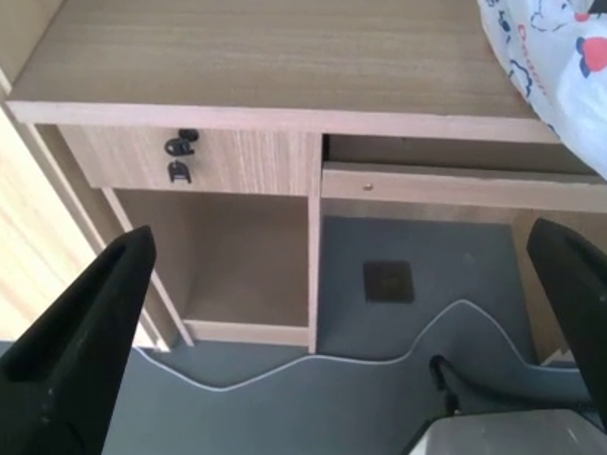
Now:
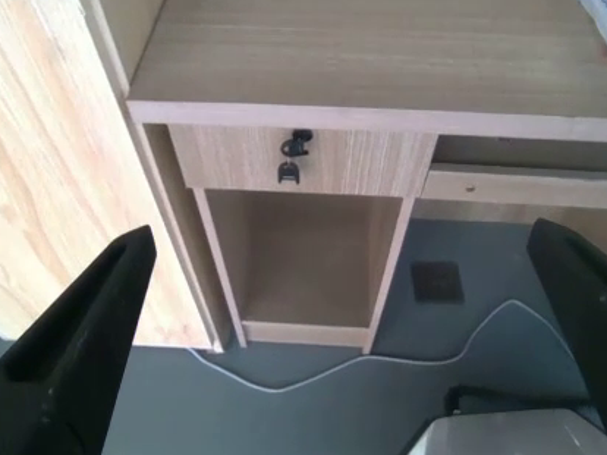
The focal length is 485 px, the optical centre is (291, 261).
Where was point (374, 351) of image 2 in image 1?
[320, 350]
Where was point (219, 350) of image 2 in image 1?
[164, 348]
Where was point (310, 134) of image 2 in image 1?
[195, 133]
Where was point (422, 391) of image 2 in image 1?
[366, 390]
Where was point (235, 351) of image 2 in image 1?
[182, 350]
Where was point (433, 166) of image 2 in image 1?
[325, 165]
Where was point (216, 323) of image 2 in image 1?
[157, 322]
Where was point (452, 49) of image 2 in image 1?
[338, 48]
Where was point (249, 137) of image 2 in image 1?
[139, 136]
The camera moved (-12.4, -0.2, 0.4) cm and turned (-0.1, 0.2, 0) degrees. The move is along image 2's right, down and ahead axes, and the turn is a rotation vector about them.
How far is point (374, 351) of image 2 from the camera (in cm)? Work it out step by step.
Match in image 1: (320, 350)
Lens distortion: small
With the camera's turn undone = (320, 350) rotated by (0.1, -0.2, 0) degrees = (318, 349)
Parallax in x = 318 - 374 = -56 px
Pixels from centre = 318 - 291 = 27 px
Depth = (focal length × move right - pixels from centre × move ahead) / parallax = (485 × (-12.4) - 27 × 0.4) / (-56) = (-6014 - 10.8) / (-56) = -6024.8 / (-56) = 107.6 cm
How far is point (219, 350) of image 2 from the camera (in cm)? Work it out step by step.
Match in image 1: (164, 348)
Lens distortion: small
With the camera's turn undone = (164, 348) rotated by (0.1, -0.2, 0) degrees = (162, 347)
Parallax in x = 162 - 219 = -57 px
Pixels from centre = 162 - 291 = -129 px
Depth = (focal length × move right - pixels from centre × move ahead) / parallax = (485 × (-12.4) - (-129) × 0.4) / (-57) = (-6014 - (-51.6)) / (-57) = -5962.4 / (-57) = 104.6 cm
